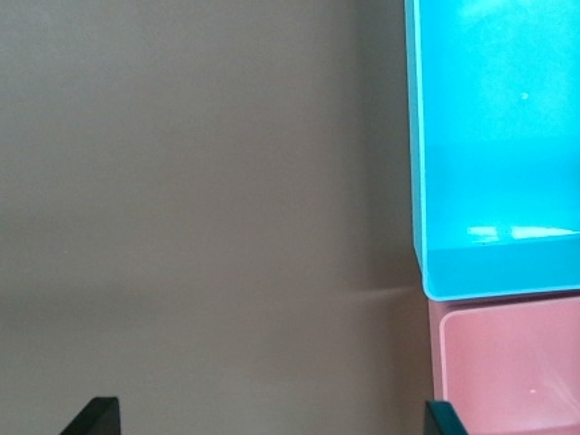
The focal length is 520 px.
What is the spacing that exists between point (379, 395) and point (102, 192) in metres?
0.372

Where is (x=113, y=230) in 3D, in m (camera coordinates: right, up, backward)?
(-0.182, -0.014, -0.541)

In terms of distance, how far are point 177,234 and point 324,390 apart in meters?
0.239

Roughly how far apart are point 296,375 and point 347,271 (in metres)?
0.136

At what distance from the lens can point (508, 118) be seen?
19.50 inches

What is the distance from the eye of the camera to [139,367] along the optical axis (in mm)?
582

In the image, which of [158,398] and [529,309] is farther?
[158,398]

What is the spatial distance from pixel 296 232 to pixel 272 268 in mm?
47

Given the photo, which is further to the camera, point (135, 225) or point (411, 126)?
point (135, 225)

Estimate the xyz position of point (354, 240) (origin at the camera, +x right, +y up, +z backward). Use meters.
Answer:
(0.067, -0.024, -0.533)

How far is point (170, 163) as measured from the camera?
520 mm

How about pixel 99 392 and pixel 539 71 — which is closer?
pixel 539 71

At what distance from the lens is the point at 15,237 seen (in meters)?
0.547

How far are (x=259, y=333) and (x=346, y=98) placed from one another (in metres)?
0.266

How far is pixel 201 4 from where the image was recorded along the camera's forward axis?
18.89 inches

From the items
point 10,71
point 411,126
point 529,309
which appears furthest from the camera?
point 529,309

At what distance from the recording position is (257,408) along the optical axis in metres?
0.591

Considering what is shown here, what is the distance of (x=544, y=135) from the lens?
0.498m

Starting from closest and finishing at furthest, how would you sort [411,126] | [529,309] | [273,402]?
[411,126]
[529,309]
[273,402]

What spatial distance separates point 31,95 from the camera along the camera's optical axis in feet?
1.668

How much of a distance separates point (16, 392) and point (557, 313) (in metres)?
0.612

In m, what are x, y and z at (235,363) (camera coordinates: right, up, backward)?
(-0.061, -0.162, -0.576)

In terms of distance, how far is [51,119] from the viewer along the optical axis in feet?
1.686
